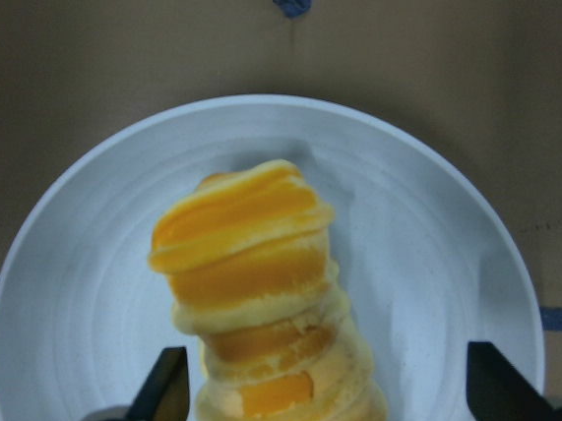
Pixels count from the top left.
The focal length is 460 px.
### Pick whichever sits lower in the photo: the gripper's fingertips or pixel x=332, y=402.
Pixel x=332, y=402

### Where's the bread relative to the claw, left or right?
Left

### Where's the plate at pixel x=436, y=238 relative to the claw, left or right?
Right

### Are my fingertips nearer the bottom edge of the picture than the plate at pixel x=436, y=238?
Yes

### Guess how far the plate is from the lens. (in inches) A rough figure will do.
7 in

